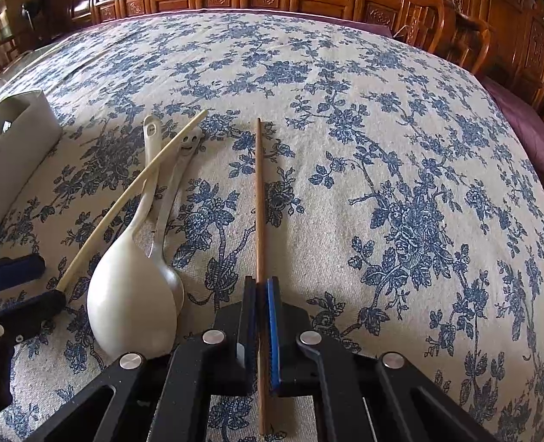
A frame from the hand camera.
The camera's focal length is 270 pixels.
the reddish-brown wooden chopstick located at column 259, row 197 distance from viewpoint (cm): 15.9
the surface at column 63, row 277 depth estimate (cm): 12.1
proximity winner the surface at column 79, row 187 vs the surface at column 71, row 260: surface at column 71, row 260
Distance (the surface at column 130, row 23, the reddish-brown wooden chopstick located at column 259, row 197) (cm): 63.3
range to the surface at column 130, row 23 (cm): 43.7
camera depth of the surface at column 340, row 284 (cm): 13.4
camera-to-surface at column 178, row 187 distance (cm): 16.4
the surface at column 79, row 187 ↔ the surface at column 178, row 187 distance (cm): 8.5
